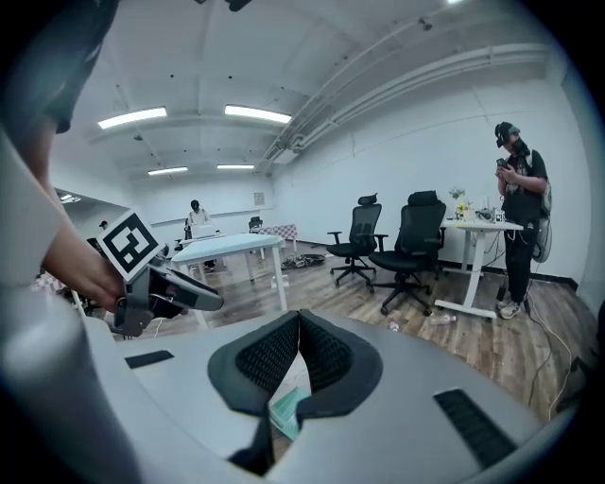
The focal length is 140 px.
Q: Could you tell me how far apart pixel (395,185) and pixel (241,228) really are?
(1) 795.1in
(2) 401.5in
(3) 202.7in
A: 3
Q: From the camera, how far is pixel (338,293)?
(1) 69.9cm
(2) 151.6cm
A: 2
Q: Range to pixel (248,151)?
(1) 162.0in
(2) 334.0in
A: 1
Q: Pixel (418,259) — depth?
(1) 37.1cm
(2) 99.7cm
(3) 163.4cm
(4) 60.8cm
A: 2
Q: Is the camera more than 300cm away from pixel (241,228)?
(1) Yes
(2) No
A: 1
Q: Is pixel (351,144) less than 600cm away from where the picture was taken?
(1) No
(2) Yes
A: 2
